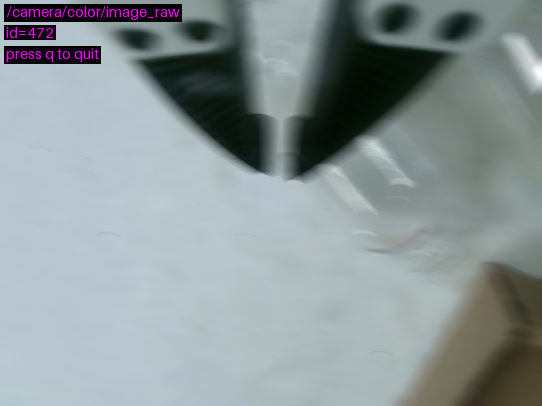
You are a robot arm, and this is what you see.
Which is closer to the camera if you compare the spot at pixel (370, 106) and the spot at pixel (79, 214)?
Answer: The spot at pixel (370, 106).
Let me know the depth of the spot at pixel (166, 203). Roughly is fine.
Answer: 20 centimetres.
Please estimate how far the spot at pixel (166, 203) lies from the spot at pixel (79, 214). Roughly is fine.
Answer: 6 centimetres.
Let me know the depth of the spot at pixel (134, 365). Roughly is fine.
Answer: 23 centimetres.
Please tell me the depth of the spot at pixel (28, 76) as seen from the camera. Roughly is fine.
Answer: 22 centimetres.
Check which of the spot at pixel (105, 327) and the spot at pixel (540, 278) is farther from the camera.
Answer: The spot at pixel (105, 327).
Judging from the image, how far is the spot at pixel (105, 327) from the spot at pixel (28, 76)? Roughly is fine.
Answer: 15 centimetres.
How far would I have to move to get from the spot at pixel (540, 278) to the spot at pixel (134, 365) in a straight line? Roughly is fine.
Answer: 21 centimetres.
